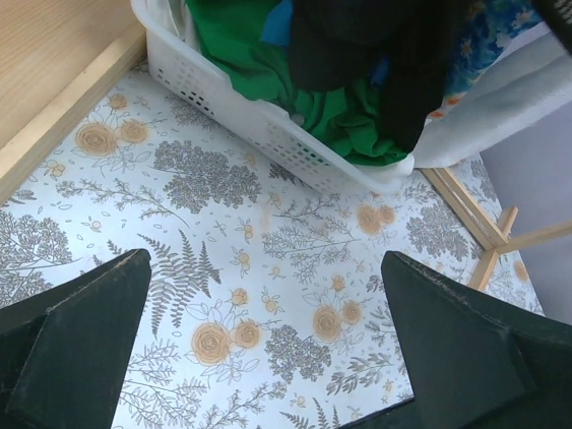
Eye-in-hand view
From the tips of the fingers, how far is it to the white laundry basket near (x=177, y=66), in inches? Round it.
That's about 13 in.
